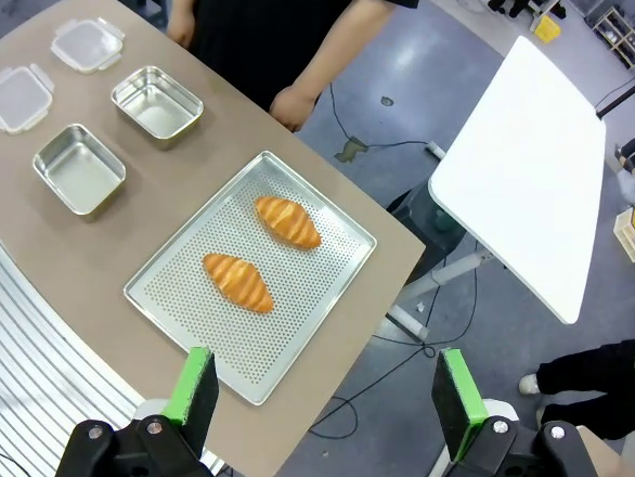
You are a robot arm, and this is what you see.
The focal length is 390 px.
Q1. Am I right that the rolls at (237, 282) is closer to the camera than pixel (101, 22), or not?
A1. Yes.

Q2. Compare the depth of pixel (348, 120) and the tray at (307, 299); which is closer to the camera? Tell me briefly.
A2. The tray at (307, 299) is the nearer one.

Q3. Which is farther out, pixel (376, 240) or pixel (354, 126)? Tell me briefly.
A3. Pixel (354, 126) is farther.

